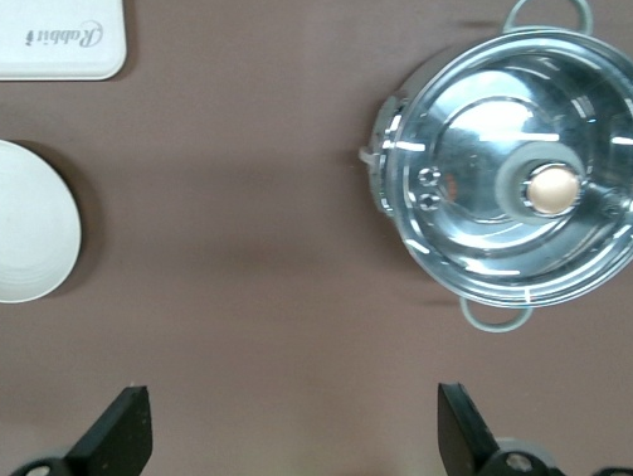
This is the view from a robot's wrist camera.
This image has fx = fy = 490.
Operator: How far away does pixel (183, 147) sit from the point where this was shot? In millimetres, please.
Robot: 553 mm.
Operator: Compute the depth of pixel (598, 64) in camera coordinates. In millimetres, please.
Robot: 390 mm.
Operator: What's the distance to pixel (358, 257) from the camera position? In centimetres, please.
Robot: 57.5 cm.
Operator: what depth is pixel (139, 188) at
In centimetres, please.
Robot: 57.0 cm.
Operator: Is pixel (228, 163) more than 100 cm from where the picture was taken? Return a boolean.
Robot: False
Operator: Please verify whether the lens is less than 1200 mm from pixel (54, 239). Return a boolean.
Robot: True
